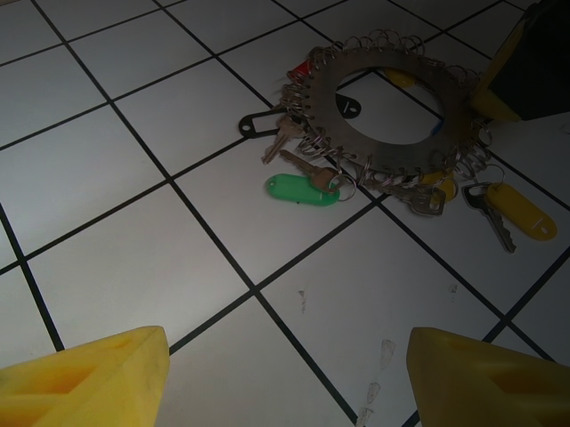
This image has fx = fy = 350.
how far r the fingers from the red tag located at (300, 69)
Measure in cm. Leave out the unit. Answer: 26.5
